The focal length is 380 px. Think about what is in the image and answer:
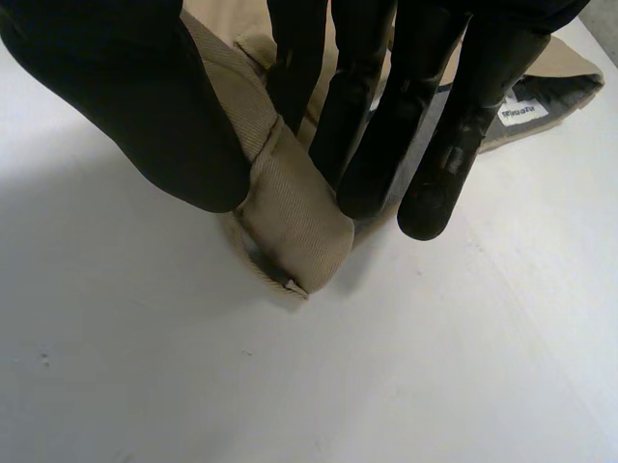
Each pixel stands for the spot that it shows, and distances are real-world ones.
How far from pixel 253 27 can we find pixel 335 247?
11.3 centimetres

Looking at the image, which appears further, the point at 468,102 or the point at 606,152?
the point at 606,152

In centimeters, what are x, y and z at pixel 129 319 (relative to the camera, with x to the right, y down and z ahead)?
(-5.3, 2.7, 11.4)

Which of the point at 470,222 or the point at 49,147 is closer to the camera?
the point at 49,147

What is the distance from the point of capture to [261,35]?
166 mm

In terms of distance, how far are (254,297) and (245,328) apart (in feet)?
0.035

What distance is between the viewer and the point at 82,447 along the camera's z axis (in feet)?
0.328

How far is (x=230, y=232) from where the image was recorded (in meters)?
0.133

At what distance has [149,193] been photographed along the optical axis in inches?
5.00

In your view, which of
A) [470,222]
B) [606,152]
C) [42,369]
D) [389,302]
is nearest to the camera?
[42,369]

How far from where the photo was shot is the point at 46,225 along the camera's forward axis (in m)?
0.112

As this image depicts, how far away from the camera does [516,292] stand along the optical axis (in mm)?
195

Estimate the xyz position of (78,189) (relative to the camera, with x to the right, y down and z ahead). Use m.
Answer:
(-0.071, -0.012, 0.118)

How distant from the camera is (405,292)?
0.160 meters

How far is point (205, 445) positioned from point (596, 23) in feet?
2.349

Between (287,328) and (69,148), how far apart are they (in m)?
0.093

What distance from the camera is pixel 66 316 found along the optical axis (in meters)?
0.107
